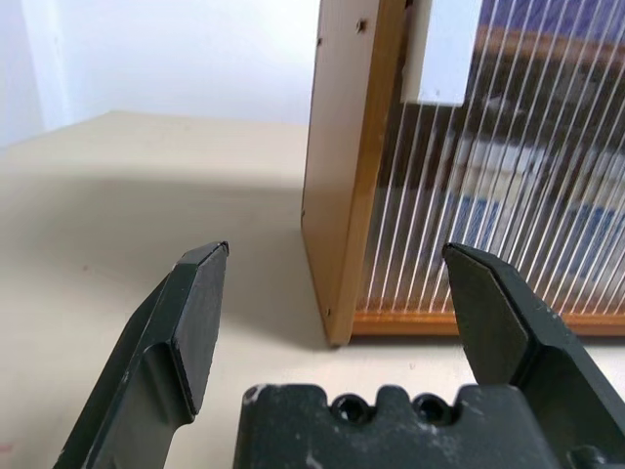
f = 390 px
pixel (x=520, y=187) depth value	17.6 centimetres
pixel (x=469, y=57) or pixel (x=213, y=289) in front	pixel (x=213, y=289)
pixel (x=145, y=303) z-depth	7.6 centimetres
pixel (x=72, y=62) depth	73.0 centimetres
